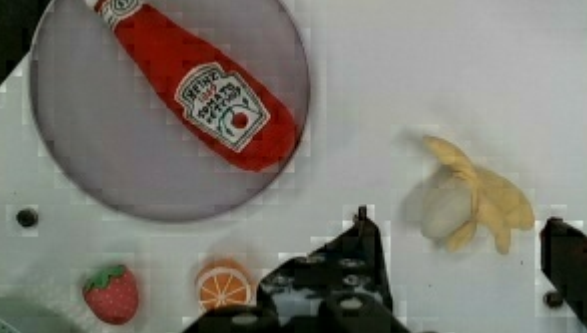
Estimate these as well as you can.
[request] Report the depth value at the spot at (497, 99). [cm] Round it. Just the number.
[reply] 54
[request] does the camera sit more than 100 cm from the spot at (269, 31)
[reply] no
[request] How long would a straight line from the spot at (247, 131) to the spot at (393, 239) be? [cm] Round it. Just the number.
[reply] 17
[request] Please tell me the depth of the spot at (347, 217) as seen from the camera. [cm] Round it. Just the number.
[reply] 56
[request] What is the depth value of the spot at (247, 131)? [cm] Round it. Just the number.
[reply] 51
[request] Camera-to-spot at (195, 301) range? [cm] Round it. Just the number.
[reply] 57
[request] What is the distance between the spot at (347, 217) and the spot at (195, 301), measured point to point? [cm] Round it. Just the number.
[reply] 16
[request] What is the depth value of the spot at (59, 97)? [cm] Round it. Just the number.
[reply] 55
